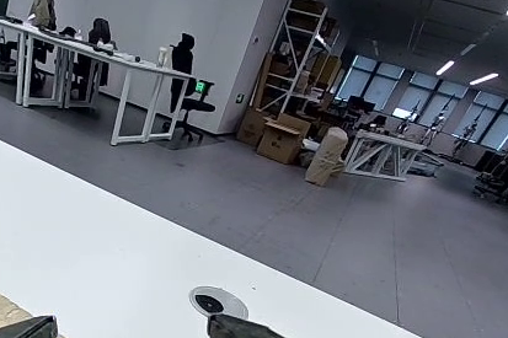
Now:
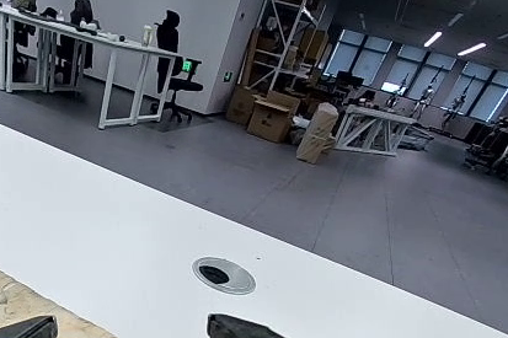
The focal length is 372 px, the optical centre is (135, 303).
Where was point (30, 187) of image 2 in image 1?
[38, 211]
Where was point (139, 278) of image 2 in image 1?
[137, 305]
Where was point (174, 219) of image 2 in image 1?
[174, 246]
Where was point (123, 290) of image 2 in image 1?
[120, 317]
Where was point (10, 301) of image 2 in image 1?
hidden
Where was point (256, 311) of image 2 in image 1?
out of view
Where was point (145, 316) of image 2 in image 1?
out of view
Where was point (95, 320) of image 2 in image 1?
out of view
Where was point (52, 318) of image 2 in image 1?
on the gripper
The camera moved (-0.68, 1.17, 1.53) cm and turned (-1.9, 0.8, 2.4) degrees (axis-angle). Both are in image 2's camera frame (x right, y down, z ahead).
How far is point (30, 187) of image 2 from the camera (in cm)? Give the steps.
Match in image 1: (38, 211)
Lens distortion: small
Without the rotation = (38, 211) rotated by (1.9, -0.8, -2.4) degrees = (27, 202)
Disparity in y = 202 - 187 = 15 px
Pixels from centre = 202 - 303 = -101 px
Depth = (focal length * move down - pixels from centre * move ahead) / disparity = (372 * 1.17 - (-101) * 1.53) / 15 = (435.24 - (-154.53)) / 15 = 589.77 / 15 = 39.3 cm
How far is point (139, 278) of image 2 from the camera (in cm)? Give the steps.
Match in image 1: (137, 305)
Lens distortion: small
Without the rotation = (137, 305) rotated by (1.9, -0.8, -2.4) degrees = (132, 293)
Disparity in y = 293 - 278 = 15 px
Pixels from centre = 293 - 303 = -10 px
Depth = (focal length * move down - pixels from centre * move ahead) / disparity = (372 * 1.17 - (-10) * 1.53) / 15 = (435.24 - (-15.3)) / 15 = 450.54 / 15 = 30.0 cm
